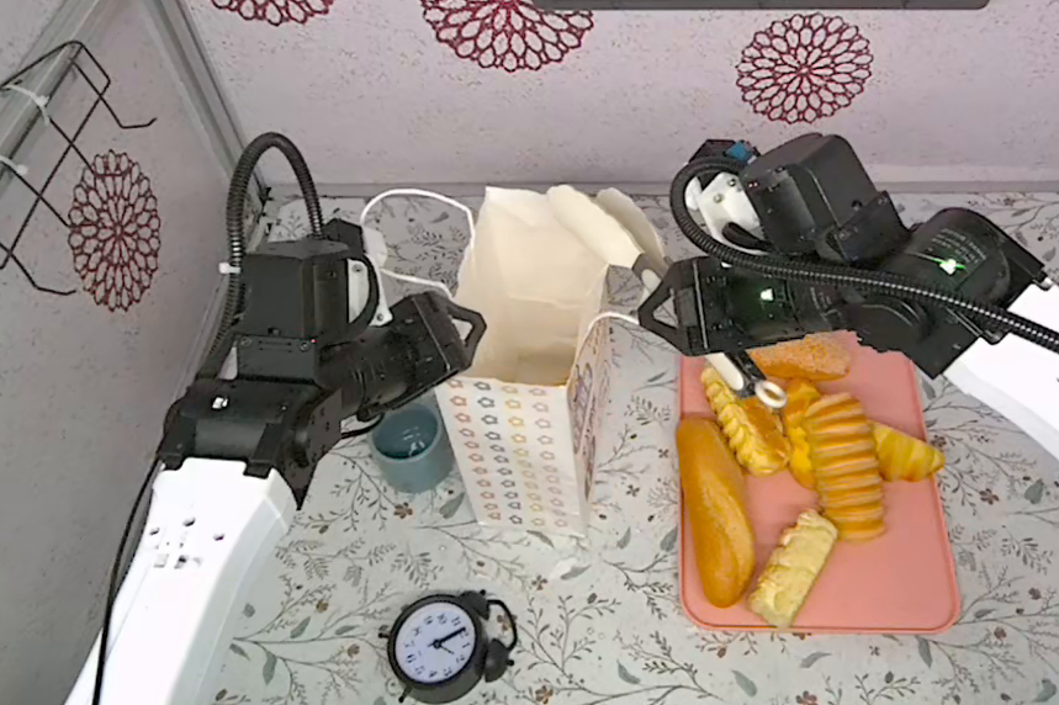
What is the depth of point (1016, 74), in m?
1.16
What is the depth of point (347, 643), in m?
0.86
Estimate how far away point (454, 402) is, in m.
0.75
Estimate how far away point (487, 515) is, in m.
0.92
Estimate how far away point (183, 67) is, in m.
1.08
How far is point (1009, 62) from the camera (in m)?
1.15
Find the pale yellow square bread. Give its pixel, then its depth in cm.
(788, 579), 84.1 cm
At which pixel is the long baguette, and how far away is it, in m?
(720, 496), 0.898 m
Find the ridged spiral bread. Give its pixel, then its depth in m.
(852, 498), 0.909 m
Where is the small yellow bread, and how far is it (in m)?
(900, 459), 0.918 m
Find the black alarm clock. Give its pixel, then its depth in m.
(445, 647), 0.832 m
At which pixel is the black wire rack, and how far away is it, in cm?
(8, 170), 75.7 cm
